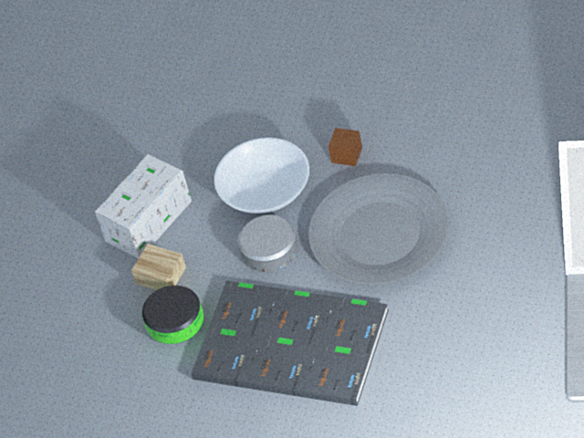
Q1. What's the distance to the bowl at [262, 175] from the camera position?
A1. 3.34 m.

Q2. Distance of the box at [143, 205] from the lens?
A2. 3.25 m.

Q3. Please determine how far apart the can at [267, 243] and the bowl at [262, 175] are.
A3. 0.16 m.

Q4. For this image, determine the depth of the can at [267, 243].
A4. 3.22 m.

Q5. Say how far the box at [143, 205] is from the spot at [216, 316].
A5. 0.21 m.

Q6. Any idea how far the spot at [77, 390] is from the block at [158, 267]?
A6. 0.22 m.

Q7. So how far away from us is the block at [158, 267] in this picture?
A7. 3.22 m.

Q8. depth from camera for the spot at [122, 305]
A8. 3.23 m.

